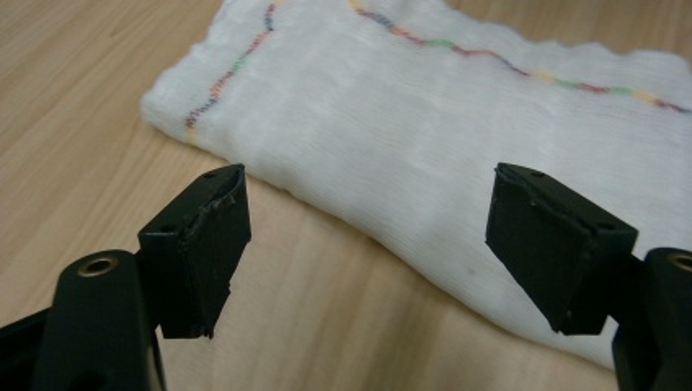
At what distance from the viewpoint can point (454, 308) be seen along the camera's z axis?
13.5cm

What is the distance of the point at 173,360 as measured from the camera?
0.14 meters

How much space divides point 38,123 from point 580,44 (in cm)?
29.5

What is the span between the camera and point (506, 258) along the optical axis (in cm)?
8.8

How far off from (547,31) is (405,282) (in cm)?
15.7

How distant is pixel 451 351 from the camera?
12.9 centimetres

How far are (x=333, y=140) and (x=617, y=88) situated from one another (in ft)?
0.45

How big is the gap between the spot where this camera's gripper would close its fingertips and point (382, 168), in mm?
46

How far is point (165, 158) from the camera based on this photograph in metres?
0.18

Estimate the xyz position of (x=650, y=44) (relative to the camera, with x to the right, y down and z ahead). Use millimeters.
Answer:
(156, -78, 181)

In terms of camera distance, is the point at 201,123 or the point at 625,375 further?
the point at 201,123

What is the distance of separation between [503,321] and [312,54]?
15.2 centimetres

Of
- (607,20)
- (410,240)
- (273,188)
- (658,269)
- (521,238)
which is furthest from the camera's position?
(607,20)

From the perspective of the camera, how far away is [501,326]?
0.13 m

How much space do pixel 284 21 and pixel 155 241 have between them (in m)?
0.17

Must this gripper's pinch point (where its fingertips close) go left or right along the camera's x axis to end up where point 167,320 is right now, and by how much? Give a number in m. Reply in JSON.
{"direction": "left", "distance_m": 0.040}

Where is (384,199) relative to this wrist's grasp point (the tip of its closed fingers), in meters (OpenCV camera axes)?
(0.011, 0.006, 0.041)

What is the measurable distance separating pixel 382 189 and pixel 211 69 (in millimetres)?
112

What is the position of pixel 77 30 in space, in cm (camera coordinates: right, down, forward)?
(-17.2, -10.7, 22.5)

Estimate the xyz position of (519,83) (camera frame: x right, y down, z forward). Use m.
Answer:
(0.082, -0.053, 0.166)

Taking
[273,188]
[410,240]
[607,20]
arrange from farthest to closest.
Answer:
1. [607,20]
2. [273,188]
3. [410,240]

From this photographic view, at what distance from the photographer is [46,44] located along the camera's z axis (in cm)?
22.2

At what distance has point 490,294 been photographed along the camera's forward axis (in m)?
0.13

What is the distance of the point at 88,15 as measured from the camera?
23.1cm

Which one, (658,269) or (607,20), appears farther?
(607,20)

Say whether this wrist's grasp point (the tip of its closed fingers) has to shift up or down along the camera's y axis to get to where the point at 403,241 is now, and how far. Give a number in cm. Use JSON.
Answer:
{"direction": "down", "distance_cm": 2.3}
